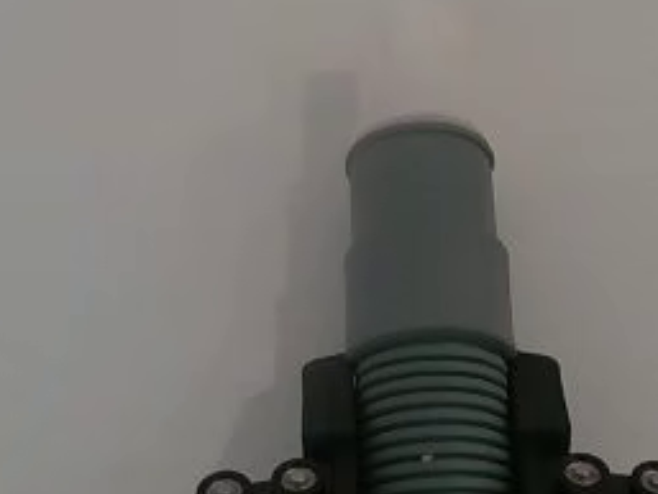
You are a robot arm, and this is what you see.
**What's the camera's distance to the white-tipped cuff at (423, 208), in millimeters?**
165 millimeters.

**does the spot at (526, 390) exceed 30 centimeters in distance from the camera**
No.

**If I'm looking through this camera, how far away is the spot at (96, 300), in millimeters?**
196 millimeters.

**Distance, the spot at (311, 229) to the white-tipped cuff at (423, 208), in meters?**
0.042 meters.

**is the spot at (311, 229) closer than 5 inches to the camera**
No.

